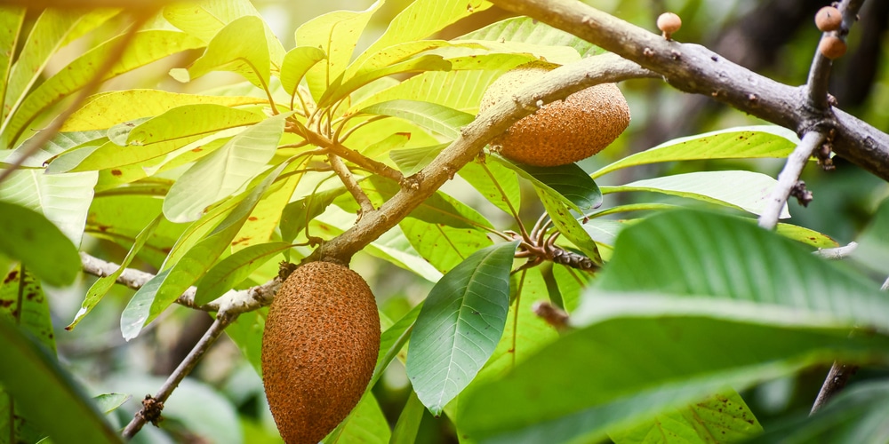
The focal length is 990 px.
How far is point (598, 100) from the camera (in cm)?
84.4
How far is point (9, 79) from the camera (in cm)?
101.1
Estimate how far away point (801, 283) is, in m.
0.52
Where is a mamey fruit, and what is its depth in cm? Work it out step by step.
Pixel: (559, 121)
Edges: (479, 110), (628, 122)
Size in the image = √((628 − 479)² + (122 − 110)²) = 149 px
Real size ≈ 12.6 cm
Depth = focal length × real size / size in the image = 990 × 12.6 / 149 = 83.7 cm
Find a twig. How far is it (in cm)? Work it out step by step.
Pixel: (476, 142)
Edges: (306, 259), (612, 54)
Size in the image = √((612 − 306)² + (259 − 54)²) = 368 px
Real size ≈ 29.1 cm
Depth = focal length × real size / size in the image = 990 × 29.1 / 368 = 78.3 cm
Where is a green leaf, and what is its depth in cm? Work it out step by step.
Pixel: (716, 146)
Edges: (591, 175), (796, 136)
Size in the image = √((796 − 591)² + (175 − 136)²) = 209 px
Real size ≈ 18.3 cm
Depth = focal length × real size / size in the image = 990 × 18.3 / 209 = 86.7 cm
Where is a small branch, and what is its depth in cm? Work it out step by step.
Pixel: (188, 295)
Edges: (82, 266), (268, 304)
Size in the image = √((268 − 82)² + (304 − 266)²) = 190 px
Real size ≈ 17.7 cm
Depth = focal length × real size / size in the image = 990 × 17.7 / 190 = 92.2 cm
